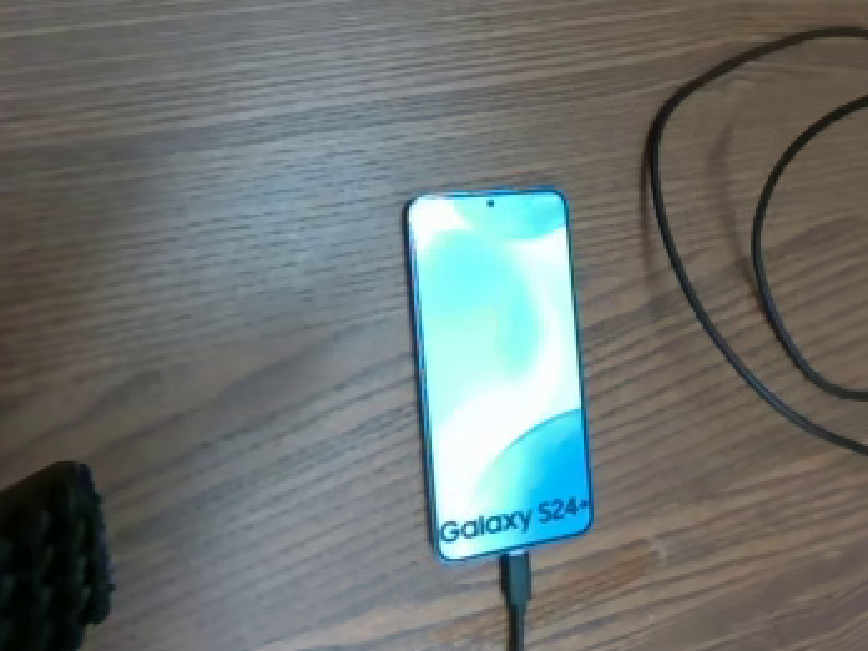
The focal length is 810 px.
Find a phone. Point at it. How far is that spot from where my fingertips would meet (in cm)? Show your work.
Where the fingertips would meet: pixel (488, 508), depth ~ 9.5 cm
Phone: pixel (490, 235), depth ~ 35.9 cm
Forward = object depth - fingertip depth = 35.9 - 9.5 = 26.4 cm
Right of the fingertips ~ -0.2 cm
Down from the fingertips ~ -2.7 cm
Distance = sqrt(forward**2 + right**2 + down**2) = sqrt(26.4**2 + (-0.2)**2 + (-2.7)**2) = 26.5 cm
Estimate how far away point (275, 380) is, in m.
0.33
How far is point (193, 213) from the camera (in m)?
0.33
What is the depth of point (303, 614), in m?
0.33
